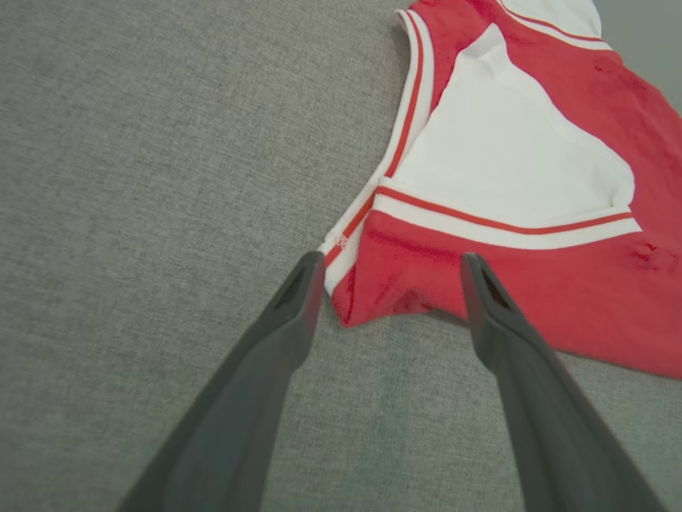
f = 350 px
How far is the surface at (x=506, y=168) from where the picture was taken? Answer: 6.7 in.
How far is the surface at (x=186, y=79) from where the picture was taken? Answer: 5.6 in.
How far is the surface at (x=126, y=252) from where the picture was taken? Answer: 4.9 in.
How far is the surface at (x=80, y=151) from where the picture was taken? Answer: 5.0 in.
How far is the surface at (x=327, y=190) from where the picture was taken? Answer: 5.8 in.
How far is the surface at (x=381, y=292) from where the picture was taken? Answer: 5.2 in.
